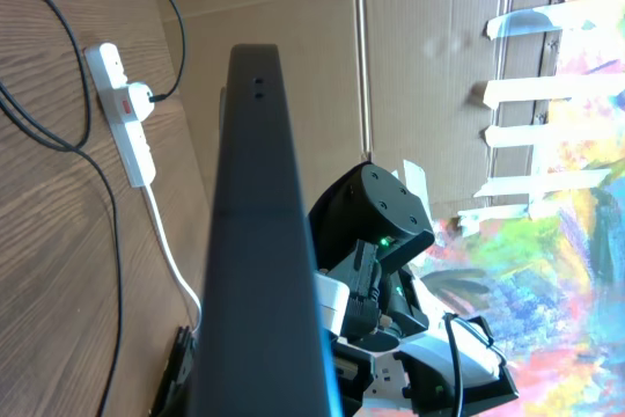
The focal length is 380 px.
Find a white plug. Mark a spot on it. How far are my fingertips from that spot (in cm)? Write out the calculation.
Where the fingertips would meet: pixel (254, 342), depth ≈ 9.5 cm
White plug: pixel (124, 97), depth ≈ 50.9 cm
Forward = object depth − fingertip depth = 50.9 − 9.5 = 41.4 cm
Right of the fingertips ≈ -18.0 cm
Down from the fingertips ≈ -18.5 cm
Total distance = √(forward² + right² + down²) = √(41.4² + (-18.0)² + (-18.5)²) = 48.8 cm
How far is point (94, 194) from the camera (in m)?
0.477
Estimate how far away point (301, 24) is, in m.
0.825
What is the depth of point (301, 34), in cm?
83.3
